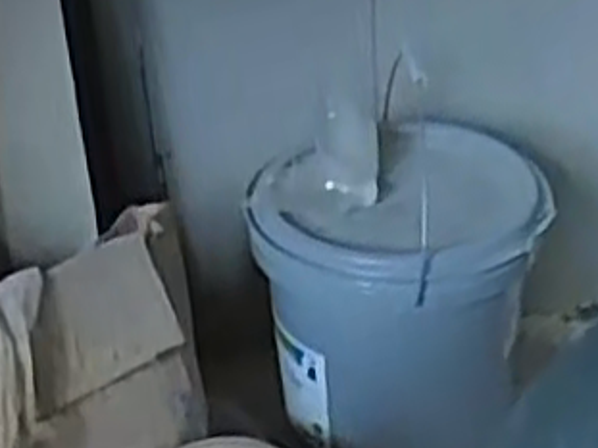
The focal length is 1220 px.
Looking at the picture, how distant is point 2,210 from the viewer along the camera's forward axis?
1.406 m

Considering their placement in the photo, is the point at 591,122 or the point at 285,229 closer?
the point at 285,229

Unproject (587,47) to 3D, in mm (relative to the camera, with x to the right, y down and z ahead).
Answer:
(389, -239, 1630)

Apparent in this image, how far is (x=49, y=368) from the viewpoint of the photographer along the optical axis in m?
1.159

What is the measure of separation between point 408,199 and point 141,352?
1.088ft

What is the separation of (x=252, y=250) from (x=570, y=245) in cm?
60.1

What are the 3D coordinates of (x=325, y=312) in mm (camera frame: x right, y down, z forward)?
(29, 93, 1285)

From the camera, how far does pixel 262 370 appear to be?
1435 millimetres

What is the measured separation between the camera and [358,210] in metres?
1.330

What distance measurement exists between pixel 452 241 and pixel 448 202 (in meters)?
0.051

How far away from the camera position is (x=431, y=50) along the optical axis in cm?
147.1

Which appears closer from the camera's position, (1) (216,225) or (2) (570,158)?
(1) (216,225)

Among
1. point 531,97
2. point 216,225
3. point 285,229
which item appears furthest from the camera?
point 531,97

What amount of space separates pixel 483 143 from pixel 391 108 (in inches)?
4.63

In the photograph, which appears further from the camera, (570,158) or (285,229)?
(570,158)

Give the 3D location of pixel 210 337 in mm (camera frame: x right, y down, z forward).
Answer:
(-99, 129, 1387)

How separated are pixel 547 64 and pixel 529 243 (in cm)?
40.5

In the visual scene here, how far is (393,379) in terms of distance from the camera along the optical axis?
1.266 meters

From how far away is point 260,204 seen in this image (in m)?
1.308

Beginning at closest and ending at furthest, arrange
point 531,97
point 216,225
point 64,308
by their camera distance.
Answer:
point 64,308
point 216,225
point 531,97

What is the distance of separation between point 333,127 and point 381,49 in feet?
0.473

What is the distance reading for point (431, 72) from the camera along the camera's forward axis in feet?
4.785

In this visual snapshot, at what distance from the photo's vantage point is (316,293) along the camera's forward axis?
128.4cm
